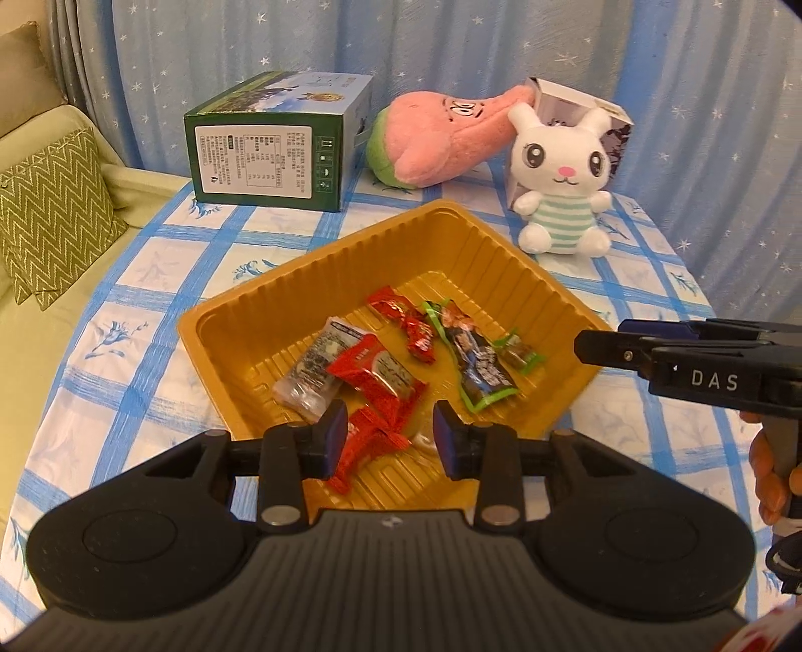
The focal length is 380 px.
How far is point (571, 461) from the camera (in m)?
0.075
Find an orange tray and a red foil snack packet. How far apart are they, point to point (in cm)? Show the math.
Orange tray: pixel (243, 338), depth ≈ 27.3 cm
Red foil snack packet: pixel (369, 367), depth ≈ 25.7 cm
Gap in the image plane ≈ 10.0 cm
Depth gap = 27.3 - 25.7 = 1.6 cm
Total distance = sqrt(gap in the image plane^2 + depth gap^2) = sqrt(10.0^2 + 1.6^2) = 10.1 cm
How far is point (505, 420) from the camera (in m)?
0.273
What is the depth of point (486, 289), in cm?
34.5
